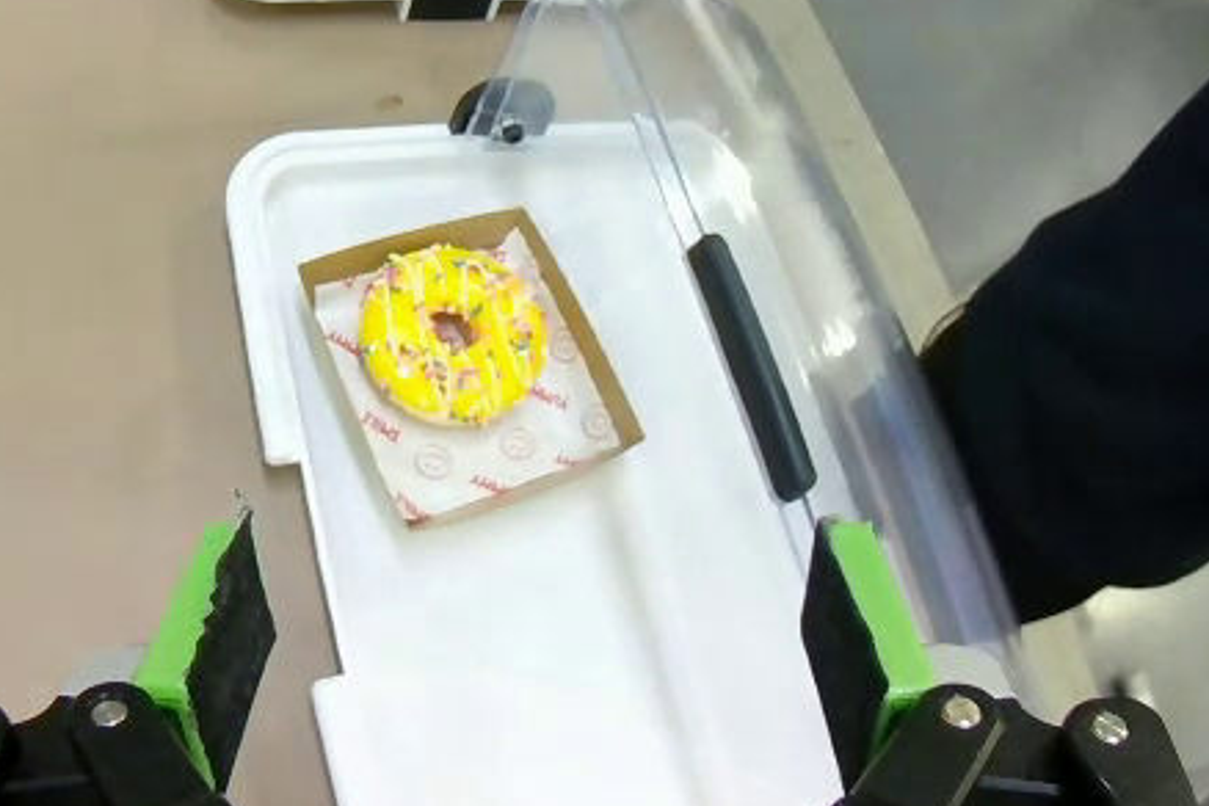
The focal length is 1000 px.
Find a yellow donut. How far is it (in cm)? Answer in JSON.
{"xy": [448, 316], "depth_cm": 48.7}
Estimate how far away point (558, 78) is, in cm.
51.5
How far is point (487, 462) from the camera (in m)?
0.48
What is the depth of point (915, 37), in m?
2.33
